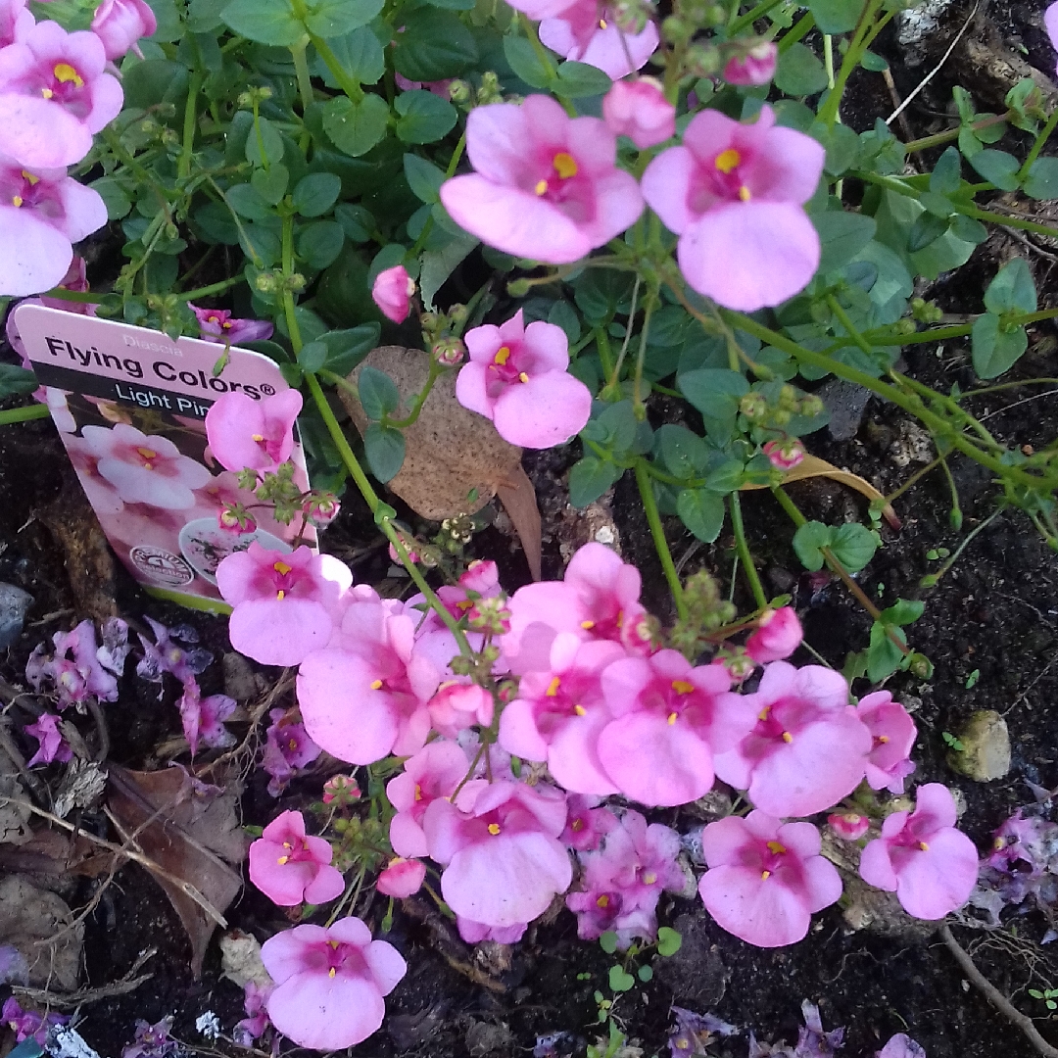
Which lies at a shorter distance from the camera: the green leaf at [357, 122] or point [981, 48]? green leaf at [357, 122]
I want the one farther from the camera, the green stem at [660, 538] or the small stone at [983, 748]. small stone
What depth does the camera see the pink flower at [740, 208] at, in centimetres? Digits only. 21.9
Which one is less deep in the scene, point [778, 699] or the plastic plant tag? point [778, 699]
For this photo, is point [361, 622] or point [475, 463] closer to the camera? point [361, 622]
Using depth, how far is the plastic plant tag at [155, 444] from the green leaf at [357, 122], in centimetres? Digits only. 7.8
Give the depth of the fallen leaf at [451, 451] relative to the camera. Measure in centimetres. Digits only. 32.4
